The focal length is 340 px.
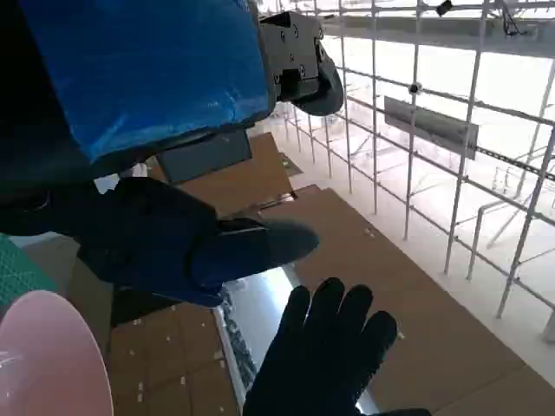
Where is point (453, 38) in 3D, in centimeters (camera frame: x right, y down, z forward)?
(157.2, -152.9, 299.6)

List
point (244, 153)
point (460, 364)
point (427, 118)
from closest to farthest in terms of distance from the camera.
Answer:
1. point (244, 153)
2. point (460, 364)
3. point (427, 118)

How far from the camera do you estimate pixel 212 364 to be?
2396 millimetres

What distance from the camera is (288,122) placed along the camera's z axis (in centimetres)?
604.0

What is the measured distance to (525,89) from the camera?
2792 millimetres

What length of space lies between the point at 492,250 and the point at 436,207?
746 mm

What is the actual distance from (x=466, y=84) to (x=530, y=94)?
22.58 inches

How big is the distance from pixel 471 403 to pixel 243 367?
149.0 centimetres

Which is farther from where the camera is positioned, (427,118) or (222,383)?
(427,118)

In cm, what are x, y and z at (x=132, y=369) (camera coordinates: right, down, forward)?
(-103.8, 114.9, 242.8)

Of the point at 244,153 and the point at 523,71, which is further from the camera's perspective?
the point at 523,71

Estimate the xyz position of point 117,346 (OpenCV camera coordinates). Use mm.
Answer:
(-1245, 1067, 2644)

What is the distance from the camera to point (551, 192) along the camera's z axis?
9.338 ft

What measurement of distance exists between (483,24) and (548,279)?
2.13 m

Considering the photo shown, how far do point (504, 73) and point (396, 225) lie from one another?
1.80 meters

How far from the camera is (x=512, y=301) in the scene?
9.195ft

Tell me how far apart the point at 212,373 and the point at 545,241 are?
2.92 meters

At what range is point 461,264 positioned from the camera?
322.0 centimetres

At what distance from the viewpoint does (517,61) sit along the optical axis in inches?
110.12

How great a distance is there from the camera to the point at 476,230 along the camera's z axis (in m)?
3.23

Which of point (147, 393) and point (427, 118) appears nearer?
point (147, 393)

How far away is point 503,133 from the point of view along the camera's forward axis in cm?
306.9

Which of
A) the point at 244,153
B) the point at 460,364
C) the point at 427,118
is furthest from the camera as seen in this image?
the point at 427,118
